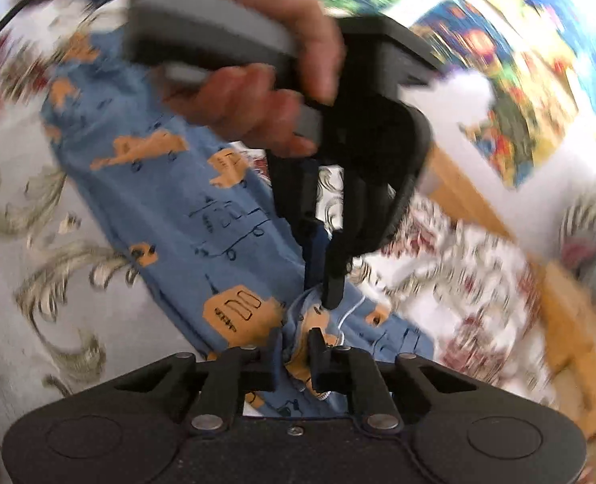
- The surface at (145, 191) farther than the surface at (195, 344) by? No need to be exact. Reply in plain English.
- About 52 mm.
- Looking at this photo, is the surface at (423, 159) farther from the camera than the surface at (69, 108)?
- No
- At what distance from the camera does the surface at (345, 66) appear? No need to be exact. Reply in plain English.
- Somewhere near 141 mm.
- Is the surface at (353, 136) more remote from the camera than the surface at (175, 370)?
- Yes
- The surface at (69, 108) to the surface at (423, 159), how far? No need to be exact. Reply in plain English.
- Somewhere around 270 mm.
